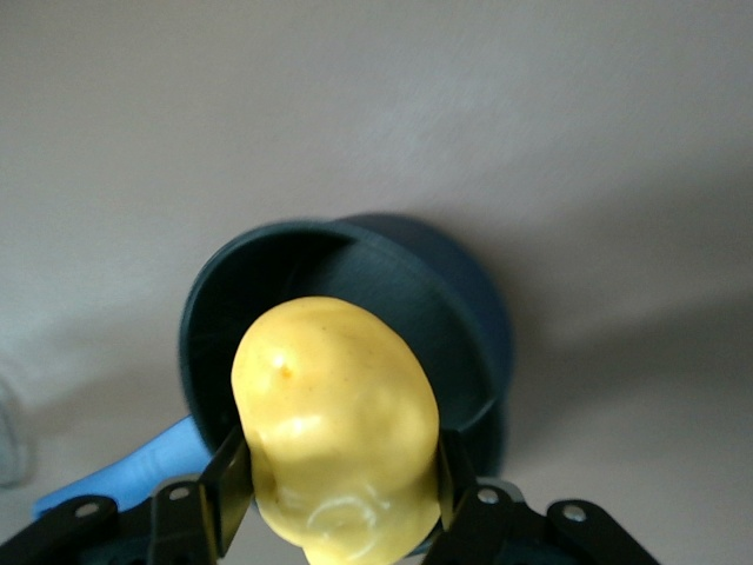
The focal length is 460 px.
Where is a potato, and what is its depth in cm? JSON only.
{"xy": [334, 438], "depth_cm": 12.7}
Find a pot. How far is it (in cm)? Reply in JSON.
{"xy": [388, 301], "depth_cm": 27.9}
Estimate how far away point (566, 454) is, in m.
0.264
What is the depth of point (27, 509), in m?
0.538
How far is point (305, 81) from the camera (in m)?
0.276
